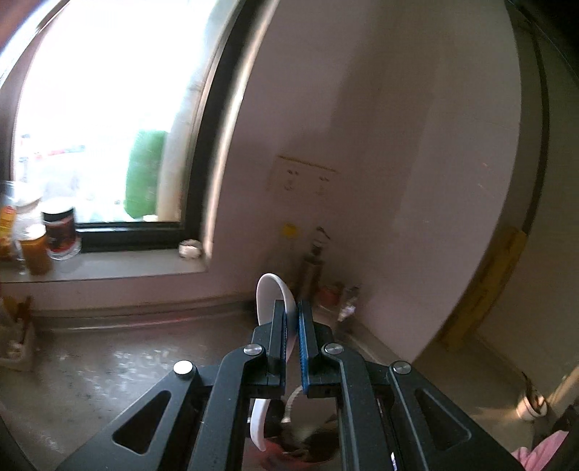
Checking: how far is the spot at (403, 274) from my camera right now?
45.6 centimeters
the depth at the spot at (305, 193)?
48.8 centimeters
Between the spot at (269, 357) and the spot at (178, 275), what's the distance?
41.0 centimeters
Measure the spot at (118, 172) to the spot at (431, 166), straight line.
69.4 centimeters
